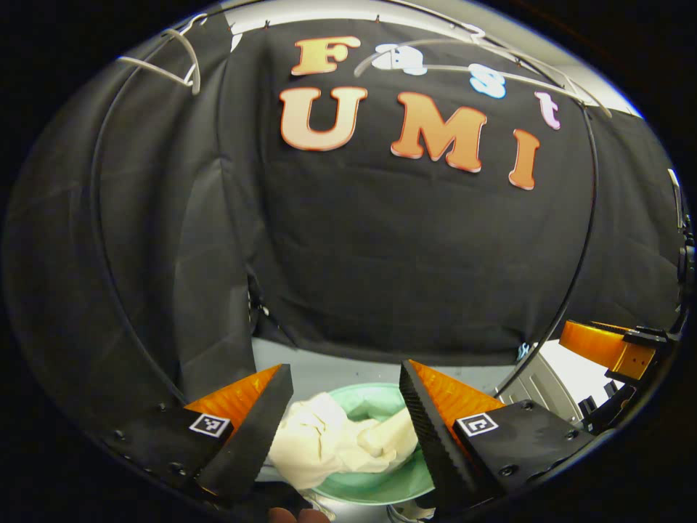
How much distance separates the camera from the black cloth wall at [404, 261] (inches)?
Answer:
Approximately 35.4 inches
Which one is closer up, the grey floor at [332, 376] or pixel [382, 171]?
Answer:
Pixel [382, 171]
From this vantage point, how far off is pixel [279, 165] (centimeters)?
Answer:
Approximately 74.7 centimeters
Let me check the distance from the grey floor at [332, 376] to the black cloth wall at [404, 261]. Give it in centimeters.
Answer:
Approximately 66.2 centimeters
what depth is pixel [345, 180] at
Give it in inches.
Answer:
Approximately 29.4 inches
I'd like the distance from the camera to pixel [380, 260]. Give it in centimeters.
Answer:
Approximately 89.9 centimeters
